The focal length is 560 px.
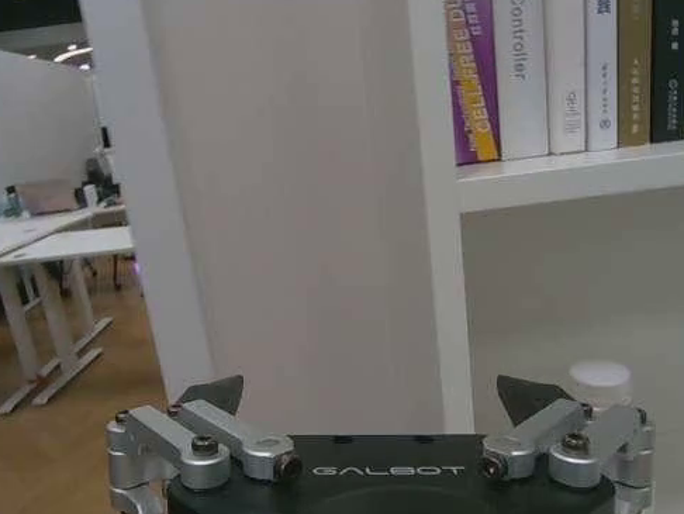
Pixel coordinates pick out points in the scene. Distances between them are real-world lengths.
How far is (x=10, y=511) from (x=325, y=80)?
6.552 feet

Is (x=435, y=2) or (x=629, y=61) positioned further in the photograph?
(x=629, y=61)

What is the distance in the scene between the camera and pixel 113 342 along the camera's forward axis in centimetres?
320.7

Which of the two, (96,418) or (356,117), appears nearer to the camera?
(356,117)

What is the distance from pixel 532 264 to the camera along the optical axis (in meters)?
0.56

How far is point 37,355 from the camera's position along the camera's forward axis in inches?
110.01

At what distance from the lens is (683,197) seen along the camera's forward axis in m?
0.55

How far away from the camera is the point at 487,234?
1.813ft

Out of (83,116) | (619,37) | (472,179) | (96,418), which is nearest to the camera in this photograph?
(472,179)

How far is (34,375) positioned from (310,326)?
2.67 m

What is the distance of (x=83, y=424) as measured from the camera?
91.99 inches

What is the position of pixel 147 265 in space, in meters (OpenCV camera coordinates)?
(-0.194, 0.009, 0.554)

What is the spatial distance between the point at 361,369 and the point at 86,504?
166.8 cm

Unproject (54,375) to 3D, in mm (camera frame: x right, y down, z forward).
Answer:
(-1483, 610, 2847)

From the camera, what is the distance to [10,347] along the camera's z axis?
3316mm

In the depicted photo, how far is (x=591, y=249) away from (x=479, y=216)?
0.12 m

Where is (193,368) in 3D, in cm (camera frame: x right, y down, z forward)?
(-15.5, 11.6, 57.8)

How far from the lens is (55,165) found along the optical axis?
14.794 feet

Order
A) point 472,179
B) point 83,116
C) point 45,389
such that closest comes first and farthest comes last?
1. point 472,179
2. point 45,389
3. point 83,116

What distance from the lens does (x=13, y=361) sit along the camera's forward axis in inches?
121.98

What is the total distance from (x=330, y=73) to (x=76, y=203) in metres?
3.77

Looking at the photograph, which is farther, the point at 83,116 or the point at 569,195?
the point at 83,116

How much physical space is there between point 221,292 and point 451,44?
0.34m
